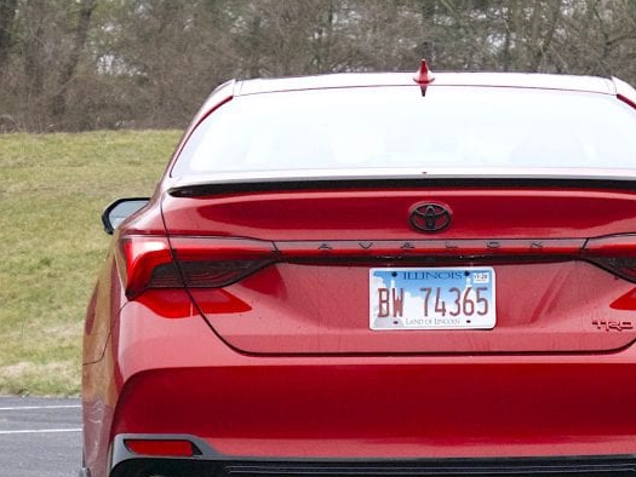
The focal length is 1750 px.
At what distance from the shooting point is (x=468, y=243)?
4.65 m

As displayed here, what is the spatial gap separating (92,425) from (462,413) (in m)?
1.13

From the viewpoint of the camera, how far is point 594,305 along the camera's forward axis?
15.3ft

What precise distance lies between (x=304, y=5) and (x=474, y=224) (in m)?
40.1

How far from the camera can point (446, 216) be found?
4.67 meters

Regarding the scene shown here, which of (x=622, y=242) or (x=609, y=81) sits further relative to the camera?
(x=609, y=81)

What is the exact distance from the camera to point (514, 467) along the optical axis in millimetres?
4619

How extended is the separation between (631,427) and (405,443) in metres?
0.61

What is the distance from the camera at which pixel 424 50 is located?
4496 cm

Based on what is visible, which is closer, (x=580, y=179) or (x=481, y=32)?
(x=580, y=179)

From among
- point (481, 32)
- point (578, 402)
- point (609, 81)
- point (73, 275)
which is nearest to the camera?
point (578, 402)

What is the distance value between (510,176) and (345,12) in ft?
133

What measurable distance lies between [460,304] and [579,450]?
0.50 metres

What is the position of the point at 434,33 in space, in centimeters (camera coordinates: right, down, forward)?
(298, -526, 4499)

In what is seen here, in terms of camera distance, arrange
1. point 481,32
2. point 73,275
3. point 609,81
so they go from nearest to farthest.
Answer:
point 609,81
point 73,275
point 481,32

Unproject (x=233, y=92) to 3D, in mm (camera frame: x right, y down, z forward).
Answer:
(-291, -503, 6094)

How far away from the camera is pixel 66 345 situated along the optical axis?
1778 cm

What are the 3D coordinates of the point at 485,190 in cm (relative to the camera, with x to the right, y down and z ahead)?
(45, -13, 469)

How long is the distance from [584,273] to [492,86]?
4.81 feet

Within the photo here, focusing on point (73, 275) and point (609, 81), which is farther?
point (73, 275)

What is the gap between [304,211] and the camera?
15.5 ft

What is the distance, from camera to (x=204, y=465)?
187 inches

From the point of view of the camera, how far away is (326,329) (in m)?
4.66
